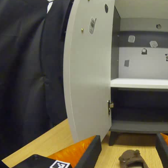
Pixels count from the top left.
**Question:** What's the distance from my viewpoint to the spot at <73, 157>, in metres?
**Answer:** 0.097

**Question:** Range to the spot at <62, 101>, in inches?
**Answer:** 46.3

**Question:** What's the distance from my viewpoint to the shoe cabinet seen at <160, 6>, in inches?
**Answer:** 15.3

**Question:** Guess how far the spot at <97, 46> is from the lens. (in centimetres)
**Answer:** 32.6

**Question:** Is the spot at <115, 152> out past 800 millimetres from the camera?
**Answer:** no

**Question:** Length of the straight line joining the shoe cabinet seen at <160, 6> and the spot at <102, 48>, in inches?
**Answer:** 17.3

